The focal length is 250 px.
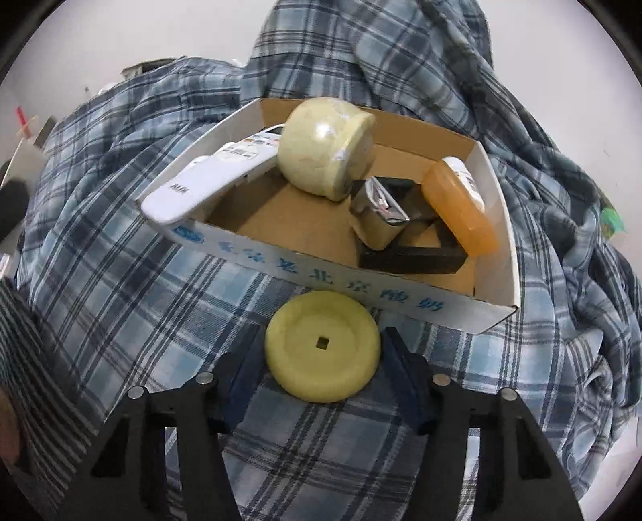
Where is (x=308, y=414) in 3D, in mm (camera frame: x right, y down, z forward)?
(-5, 71, 105)

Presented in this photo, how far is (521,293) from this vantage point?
0.134 m

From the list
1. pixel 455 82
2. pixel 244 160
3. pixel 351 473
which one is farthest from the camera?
pixel 455 82

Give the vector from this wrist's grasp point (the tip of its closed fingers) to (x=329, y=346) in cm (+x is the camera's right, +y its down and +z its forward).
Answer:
(0.4, 0.1, -1.5)

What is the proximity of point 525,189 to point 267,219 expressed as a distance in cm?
24.5

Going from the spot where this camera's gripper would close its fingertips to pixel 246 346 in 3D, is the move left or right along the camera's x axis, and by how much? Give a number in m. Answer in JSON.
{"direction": "left", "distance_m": 0.032}

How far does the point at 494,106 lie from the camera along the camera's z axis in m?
0.152

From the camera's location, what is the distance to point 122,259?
0.156 metres

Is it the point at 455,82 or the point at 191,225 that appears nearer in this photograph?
the point at 191,225

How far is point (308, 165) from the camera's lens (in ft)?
0.475

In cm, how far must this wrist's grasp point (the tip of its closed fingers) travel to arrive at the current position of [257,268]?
5.4

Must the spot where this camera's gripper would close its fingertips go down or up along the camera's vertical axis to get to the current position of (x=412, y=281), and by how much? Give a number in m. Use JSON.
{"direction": "up", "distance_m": 0.031}

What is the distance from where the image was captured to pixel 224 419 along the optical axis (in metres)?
0.062

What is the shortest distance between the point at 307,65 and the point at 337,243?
0.191 metres

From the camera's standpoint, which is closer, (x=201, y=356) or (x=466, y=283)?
(x=201, y=356)

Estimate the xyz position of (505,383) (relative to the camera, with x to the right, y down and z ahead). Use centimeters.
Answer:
(11.3, 7.0, 10.5)

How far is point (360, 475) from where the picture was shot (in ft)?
0.281

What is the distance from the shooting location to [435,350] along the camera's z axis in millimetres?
121

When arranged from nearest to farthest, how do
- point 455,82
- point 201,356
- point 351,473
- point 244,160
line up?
point 351,473
point 201,356
point 244,160
point 455,82

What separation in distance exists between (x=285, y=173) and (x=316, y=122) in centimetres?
4.4

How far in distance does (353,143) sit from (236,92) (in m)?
0.222

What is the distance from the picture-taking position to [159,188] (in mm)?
120

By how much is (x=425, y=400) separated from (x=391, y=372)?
0.032m

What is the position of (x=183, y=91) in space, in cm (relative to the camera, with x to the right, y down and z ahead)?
(-18.5, -24.1, 23.3)

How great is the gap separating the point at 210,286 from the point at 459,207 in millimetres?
154

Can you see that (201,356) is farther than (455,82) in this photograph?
No

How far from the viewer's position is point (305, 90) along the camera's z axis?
0.209 metres
